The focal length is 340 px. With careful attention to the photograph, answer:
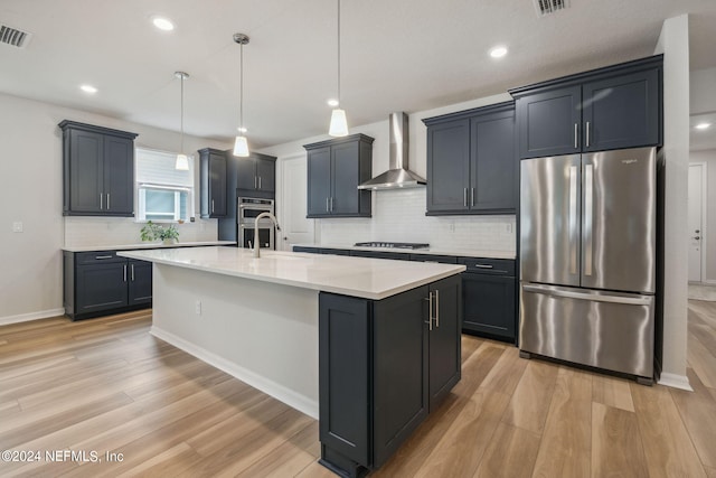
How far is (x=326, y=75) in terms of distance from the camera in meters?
3.53

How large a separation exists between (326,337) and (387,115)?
12.7 feet

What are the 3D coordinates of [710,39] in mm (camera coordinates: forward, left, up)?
(2754, -2862, 1615)

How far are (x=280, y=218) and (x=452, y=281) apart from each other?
482 centimetres

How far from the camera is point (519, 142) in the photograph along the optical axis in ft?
10.4

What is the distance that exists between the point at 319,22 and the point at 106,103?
3366 mm

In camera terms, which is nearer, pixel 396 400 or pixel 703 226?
pixel 396 400

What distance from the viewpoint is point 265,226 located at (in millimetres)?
6188

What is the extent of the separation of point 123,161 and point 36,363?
289 centimetres

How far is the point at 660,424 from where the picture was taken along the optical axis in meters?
2.05

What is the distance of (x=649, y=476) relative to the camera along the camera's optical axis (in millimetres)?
1635

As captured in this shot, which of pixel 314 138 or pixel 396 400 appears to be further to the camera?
pixel 314 138

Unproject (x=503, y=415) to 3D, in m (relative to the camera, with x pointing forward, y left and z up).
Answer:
(2.15, -0.92, -1.12)

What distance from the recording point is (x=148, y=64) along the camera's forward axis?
3271mm

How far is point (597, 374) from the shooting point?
9.10 feet

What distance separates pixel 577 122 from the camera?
2.86 meters

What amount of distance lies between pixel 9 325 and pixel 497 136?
6.10 m

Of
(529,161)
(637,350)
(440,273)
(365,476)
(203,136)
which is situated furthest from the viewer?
(203,136)

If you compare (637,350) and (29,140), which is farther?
(29,140)

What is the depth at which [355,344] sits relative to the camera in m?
1.60

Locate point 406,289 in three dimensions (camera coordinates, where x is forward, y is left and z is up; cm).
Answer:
(173, -25, -26)

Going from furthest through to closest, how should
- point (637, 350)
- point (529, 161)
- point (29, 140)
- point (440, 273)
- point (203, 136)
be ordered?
point (203, 136)
point (29, 140)
point (529, 161)
point (637, 350)
point (440, 273)

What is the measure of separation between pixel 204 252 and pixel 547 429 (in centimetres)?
329
